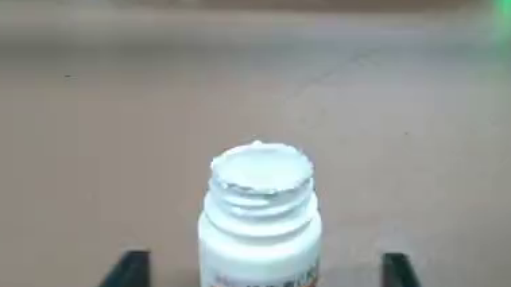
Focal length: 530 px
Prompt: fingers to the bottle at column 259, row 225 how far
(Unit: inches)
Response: roughly 1.3 inches

